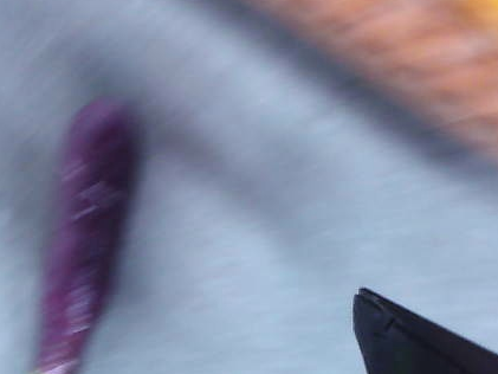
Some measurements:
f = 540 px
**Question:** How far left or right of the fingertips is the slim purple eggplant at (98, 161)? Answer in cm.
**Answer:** Left 4.0 centimeters

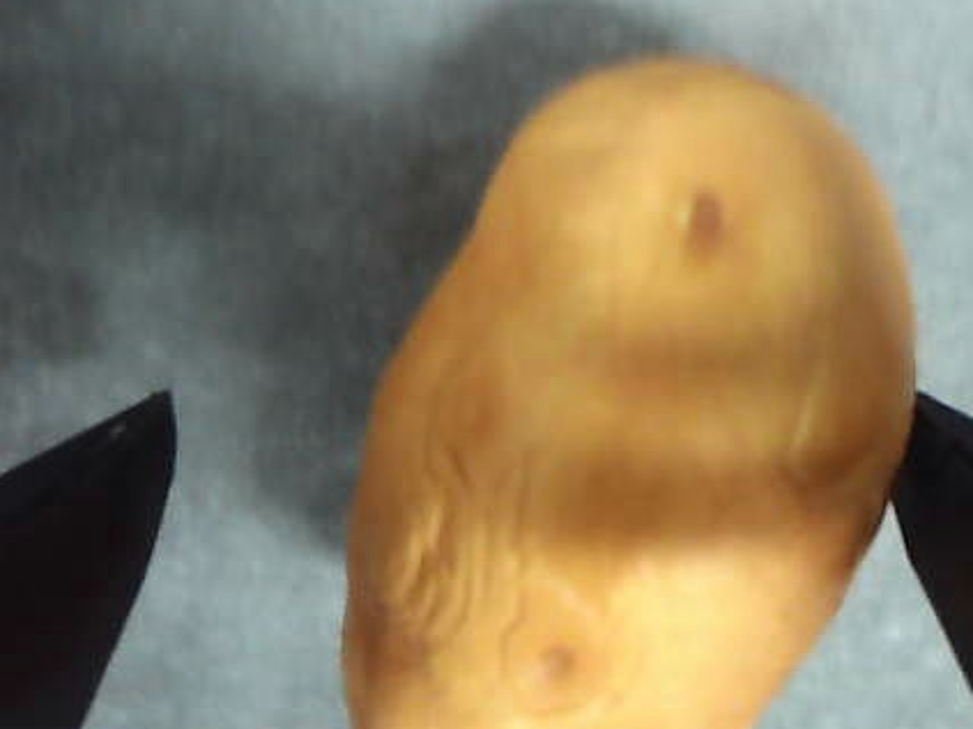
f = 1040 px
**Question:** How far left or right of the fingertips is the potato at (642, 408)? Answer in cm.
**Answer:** Right 1.1 centimeters

